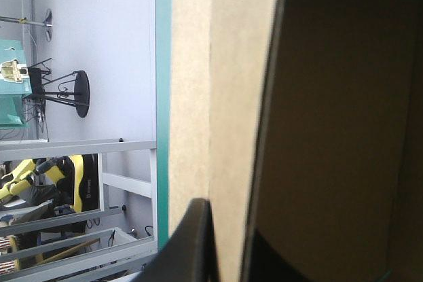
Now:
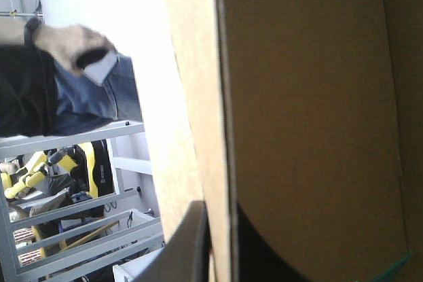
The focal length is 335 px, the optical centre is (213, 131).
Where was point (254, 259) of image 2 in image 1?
on the gripper
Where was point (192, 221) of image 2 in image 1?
on the gripper
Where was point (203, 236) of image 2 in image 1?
on the gripper
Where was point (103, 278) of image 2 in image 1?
out of view
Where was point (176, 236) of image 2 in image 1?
on the gripper
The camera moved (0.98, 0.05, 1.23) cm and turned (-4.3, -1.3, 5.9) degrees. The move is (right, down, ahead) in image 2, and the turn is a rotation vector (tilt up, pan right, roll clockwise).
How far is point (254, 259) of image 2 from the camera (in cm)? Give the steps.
Match in image 1: it moves with the camera, so can't triangulate
Estimated depth ~ 7.7 cm
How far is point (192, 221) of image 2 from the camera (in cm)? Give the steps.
Match in image 1: it moves with the camera, so can't triangulate
Estimated depth ~ 9.6 cm
